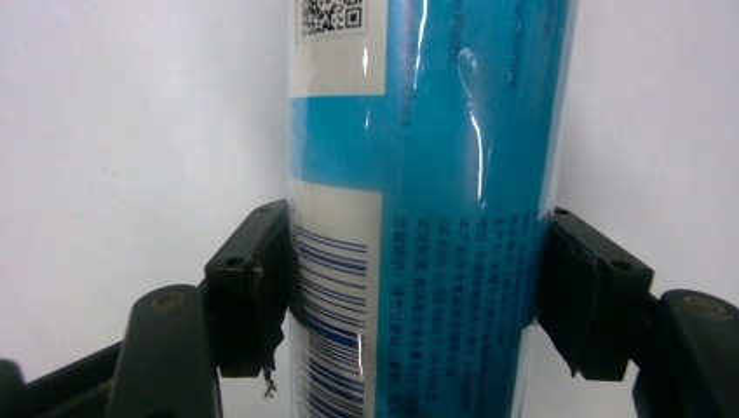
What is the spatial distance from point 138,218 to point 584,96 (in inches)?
7.08

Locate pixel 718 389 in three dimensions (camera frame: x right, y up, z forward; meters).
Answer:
(0.043, -0.022, 0.047)

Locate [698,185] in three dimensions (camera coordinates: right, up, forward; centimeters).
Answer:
(14.5, 1.0, 16.5)

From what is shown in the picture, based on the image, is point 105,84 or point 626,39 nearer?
point 105,84

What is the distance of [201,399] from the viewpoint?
0.149 ft

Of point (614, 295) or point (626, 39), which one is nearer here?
point (614, 295)

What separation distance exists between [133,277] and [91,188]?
0.035 m

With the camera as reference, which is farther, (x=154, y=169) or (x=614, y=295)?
(x=154, y=169)

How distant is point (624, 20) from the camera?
6.03 inches

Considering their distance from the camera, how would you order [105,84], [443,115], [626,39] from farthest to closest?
[626,39] → [105,84] → [443,115]

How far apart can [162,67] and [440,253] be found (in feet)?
0.408

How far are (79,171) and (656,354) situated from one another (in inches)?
6.70

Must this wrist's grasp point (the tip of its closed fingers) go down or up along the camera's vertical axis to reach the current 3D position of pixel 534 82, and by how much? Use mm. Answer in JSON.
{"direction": "up", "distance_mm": 26}

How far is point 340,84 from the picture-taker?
6.2cm

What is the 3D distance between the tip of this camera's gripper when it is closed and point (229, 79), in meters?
0.083

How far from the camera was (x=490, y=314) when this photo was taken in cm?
6.7

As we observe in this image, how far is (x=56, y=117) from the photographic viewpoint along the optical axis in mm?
131

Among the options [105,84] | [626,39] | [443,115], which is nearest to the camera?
[443,115]

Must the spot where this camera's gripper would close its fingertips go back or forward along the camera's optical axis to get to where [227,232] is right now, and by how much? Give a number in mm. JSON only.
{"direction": "forward", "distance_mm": 29}

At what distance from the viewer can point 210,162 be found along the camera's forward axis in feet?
0.455

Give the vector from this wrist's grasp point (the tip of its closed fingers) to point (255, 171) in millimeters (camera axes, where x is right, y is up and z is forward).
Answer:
(-51, 20, 29)

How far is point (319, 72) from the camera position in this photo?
0.211ft

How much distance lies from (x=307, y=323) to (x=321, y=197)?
2.7cm

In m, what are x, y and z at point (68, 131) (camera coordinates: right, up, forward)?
(-0.105, 0.027, 0.131)

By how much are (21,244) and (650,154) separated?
24.8 cm

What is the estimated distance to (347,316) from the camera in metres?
0.068

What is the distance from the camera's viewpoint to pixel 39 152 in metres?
0.131
